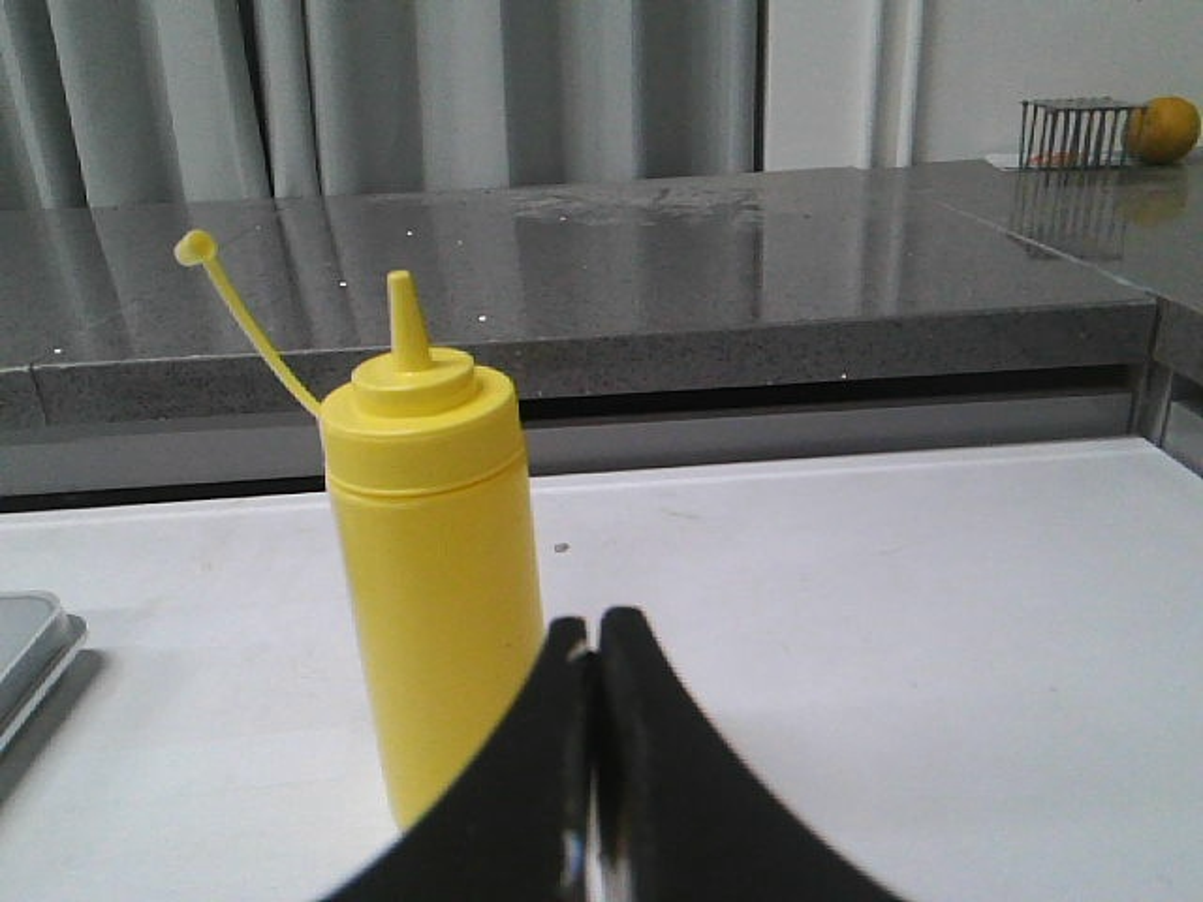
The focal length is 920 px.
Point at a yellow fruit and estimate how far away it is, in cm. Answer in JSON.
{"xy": [1162, 130], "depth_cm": 100.9}
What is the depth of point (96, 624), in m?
0.474
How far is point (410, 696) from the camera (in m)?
0.301
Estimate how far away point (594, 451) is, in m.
0.610
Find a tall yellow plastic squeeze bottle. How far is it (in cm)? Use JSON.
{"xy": [427, 487], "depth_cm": 27.1}
